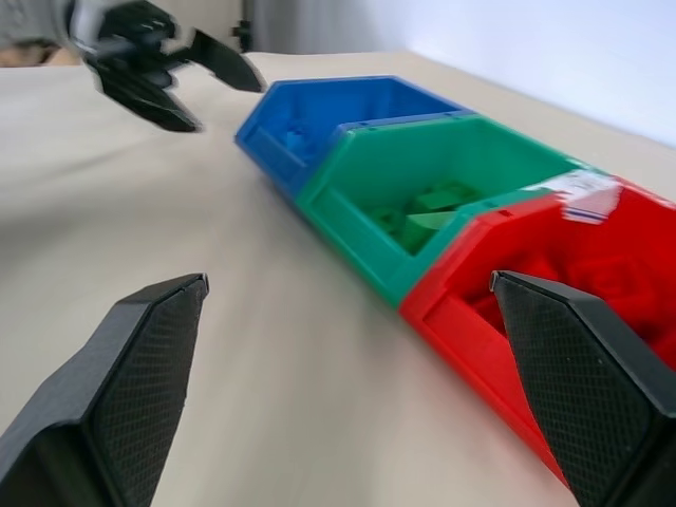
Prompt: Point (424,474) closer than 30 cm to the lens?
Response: Yes

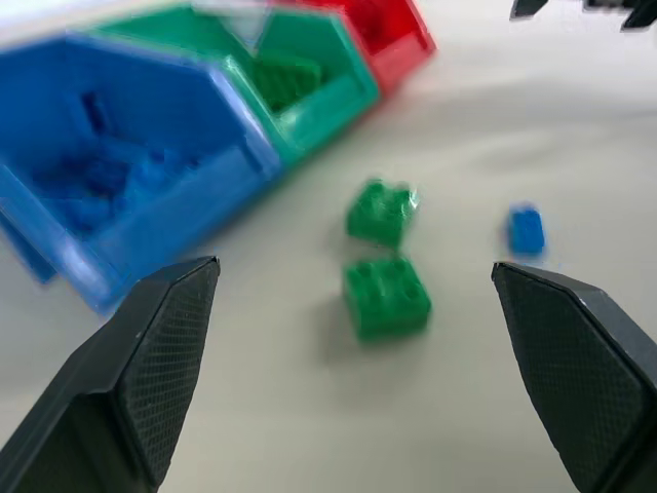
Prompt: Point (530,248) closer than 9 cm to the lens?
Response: No

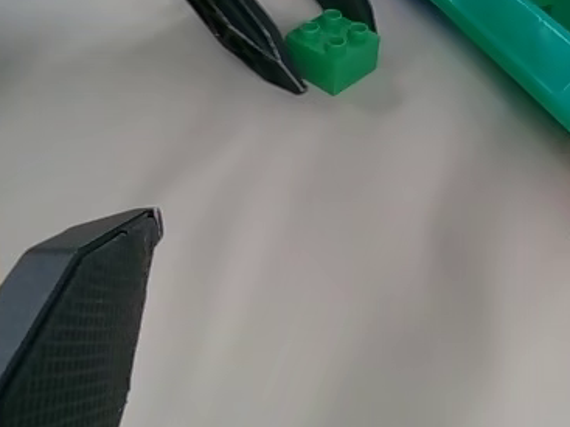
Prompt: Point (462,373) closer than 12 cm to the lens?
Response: No

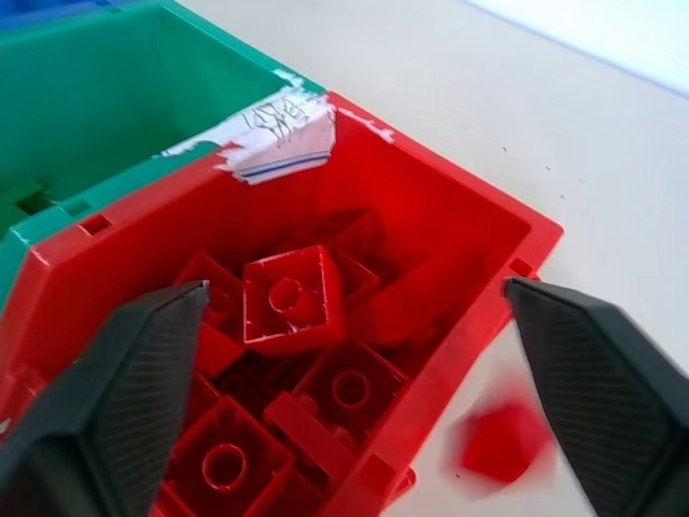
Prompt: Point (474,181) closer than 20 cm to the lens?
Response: Yes

